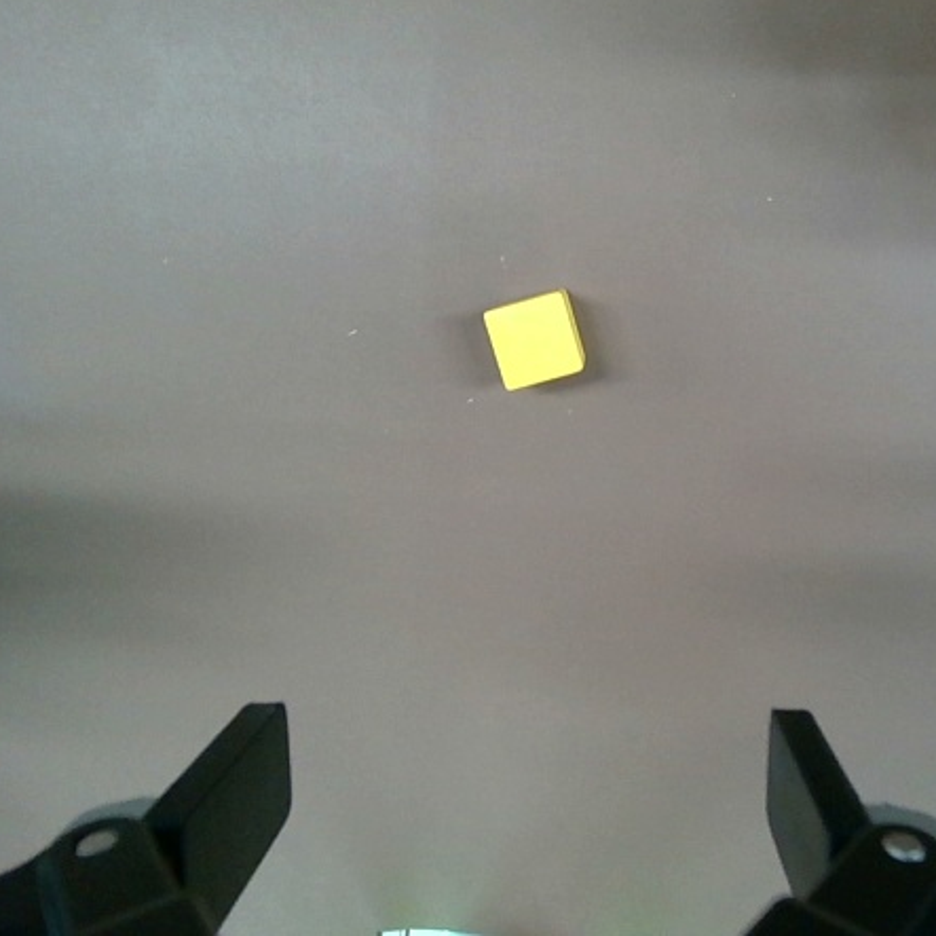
Question: Lining up with the yellow block — what's the left/right and up/down move for the gripper?
Options: left 1.9 centimeters / down 7.7 centimeters | left 1.9 centimeters / up 7.7 centimeters
Answer: left 1.9 centimeters / up 7.7 centimeters

Question: how much further forward from fingertips to the yellow block
Options: 73.7 centimeters | 160.2 centimeters | 33.9 centimeters | 348.2 centimeters
Answer: 33.9 centimeters

